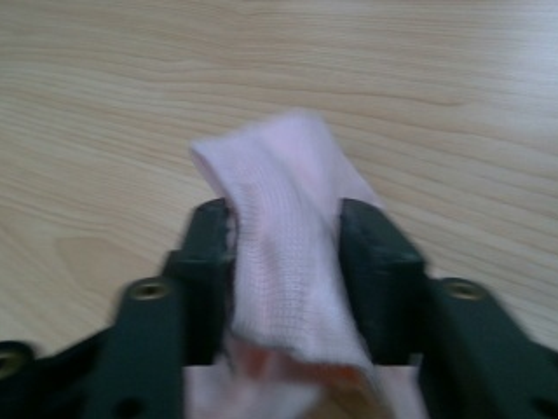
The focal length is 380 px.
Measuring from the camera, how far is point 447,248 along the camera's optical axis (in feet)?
0.46

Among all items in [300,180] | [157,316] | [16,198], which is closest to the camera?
[157,316]

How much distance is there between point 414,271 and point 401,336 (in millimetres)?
14

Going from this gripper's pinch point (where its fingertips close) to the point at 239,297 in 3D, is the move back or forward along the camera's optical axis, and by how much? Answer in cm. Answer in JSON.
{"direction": "back", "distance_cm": 2.2}

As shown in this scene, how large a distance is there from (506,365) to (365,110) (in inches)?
5.70

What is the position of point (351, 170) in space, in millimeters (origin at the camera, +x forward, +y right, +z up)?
(160, 30, 16)

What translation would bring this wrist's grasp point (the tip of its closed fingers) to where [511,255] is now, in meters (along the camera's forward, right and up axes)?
(0.022, 0.079, -0.009)

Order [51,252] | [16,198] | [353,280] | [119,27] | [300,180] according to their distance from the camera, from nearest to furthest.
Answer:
1. [353,280]
2. [300,180]
3. [51,252]
4. [16,198]
5. [119,27]

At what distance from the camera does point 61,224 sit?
0.18m

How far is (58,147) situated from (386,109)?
0.18 m

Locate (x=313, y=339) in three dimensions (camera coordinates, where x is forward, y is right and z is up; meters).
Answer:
(0.086, 0.007, -0.029)

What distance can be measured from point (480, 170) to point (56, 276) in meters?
0.18

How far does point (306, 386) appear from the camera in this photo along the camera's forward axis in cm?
9.8

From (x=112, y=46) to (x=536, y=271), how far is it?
272mm

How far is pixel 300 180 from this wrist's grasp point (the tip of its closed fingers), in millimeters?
19

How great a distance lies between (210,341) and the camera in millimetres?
75

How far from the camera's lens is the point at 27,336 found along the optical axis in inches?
5.94

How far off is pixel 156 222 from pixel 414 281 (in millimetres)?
126

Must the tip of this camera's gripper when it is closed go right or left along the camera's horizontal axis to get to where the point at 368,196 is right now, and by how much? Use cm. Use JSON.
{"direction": "right", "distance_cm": 3.3}

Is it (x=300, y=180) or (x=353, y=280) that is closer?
(x=353, y=280)

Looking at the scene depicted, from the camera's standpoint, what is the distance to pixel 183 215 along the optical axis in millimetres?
169

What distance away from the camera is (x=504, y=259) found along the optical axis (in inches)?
5.31

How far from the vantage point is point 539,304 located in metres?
0.13

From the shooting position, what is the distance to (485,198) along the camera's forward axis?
0.485ft

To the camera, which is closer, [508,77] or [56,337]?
[56,337]

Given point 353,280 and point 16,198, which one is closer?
point 353,280

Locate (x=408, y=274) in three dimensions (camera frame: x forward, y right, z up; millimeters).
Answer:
(73, 24, -12)
